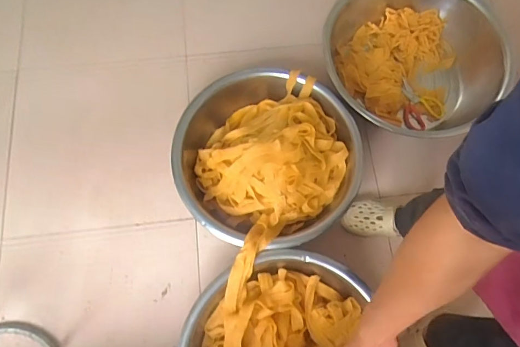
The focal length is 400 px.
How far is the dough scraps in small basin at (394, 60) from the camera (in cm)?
139.1
